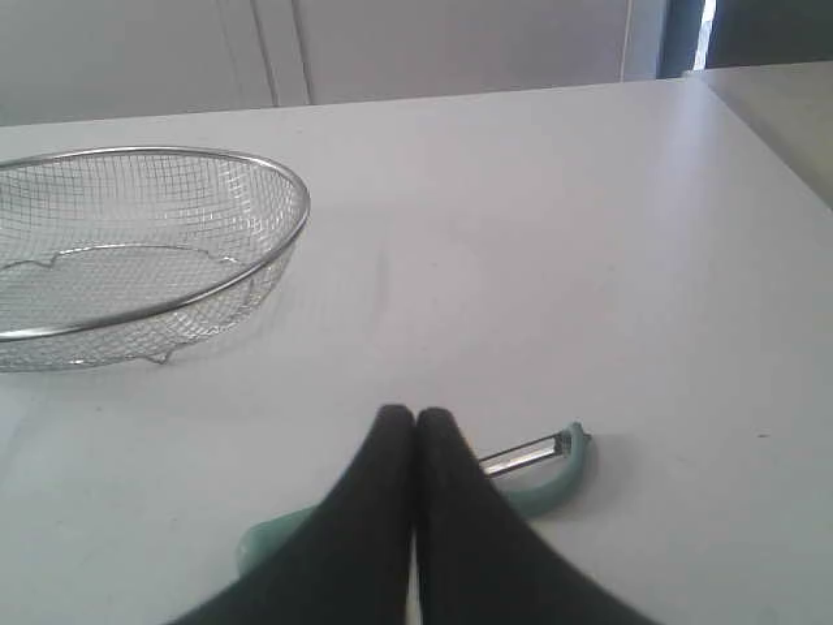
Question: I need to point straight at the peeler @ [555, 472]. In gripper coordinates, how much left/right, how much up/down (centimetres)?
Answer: Right: 6.4 centimetres, down: 10.9 centimetres.

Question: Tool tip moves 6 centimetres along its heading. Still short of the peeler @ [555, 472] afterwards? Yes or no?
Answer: Yes.

